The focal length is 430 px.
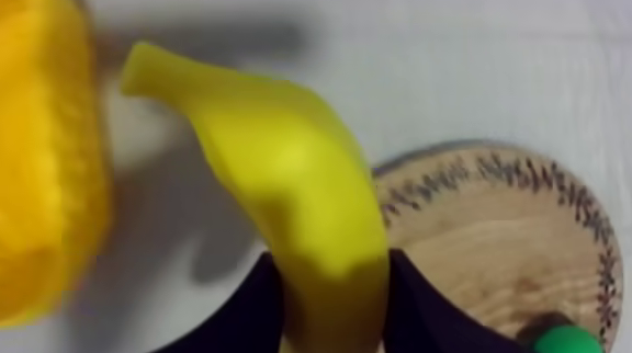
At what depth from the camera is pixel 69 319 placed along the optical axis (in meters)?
0.301

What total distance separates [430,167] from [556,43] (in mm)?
157

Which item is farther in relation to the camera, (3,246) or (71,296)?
(71,296)

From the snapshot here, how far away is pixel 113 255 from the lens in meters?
0.298

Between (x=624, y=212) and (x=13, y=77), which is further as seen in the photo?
(x=624, y=212)

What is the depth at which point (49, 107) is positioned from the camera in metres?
0.174

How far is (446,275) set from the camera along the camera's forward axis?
0.309m

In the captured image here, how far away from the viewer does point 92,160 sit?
0.212m

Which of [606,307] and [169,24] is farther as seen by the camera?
[606,307]

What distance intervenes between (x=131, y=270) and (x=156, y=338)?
2.35 inches

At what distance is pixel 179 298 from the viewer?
0.304m

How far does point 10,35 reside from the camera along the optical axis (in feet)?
0.841

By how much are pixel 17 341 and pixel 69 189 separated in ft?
0.797

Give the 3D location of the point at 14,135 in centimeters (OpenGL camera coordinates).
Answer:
(-23.8, 3.4, -27.2)

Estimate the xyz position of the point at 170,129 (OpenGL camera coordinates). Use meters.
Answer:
(-0.104, 0.034, -0.291)

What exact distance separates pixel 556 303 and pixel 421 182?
178mm

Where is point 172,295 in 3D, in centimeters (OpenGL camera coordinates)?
(-11.0, -9.1, -30.4)

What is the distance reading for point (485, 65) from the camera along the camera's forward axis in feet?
0.965

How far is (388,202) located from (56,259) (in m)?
0.212

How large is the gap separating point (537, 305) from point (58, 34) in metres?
0.399

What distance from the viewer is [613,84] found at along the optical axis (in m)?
0.303
